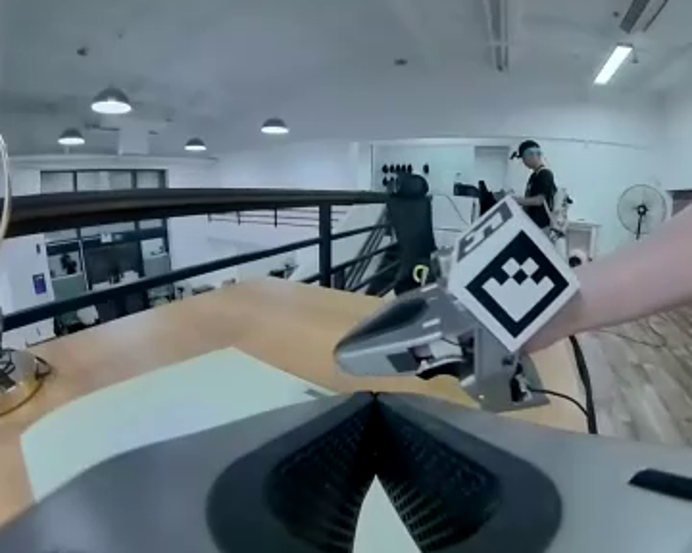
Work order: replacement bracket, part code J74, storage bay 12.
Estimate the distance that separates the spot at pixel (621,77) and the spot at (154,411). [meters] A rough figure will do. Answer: 5.9 meters
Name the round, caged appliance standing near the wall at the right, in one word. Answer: Fan
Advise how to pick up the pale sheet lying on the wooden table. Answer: Gently, by an edge, without creasing it
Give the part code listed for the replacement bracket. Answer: J74
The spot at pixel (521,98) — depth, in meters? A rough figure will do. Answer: 3.6 meters
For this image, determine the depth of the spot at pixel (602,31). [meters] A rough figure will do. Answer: 2.0 meters
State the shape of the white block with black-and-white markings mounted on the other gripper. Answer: A cube
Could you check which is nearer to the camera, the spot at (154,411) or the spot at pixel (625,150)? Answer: The spot at (154,411)
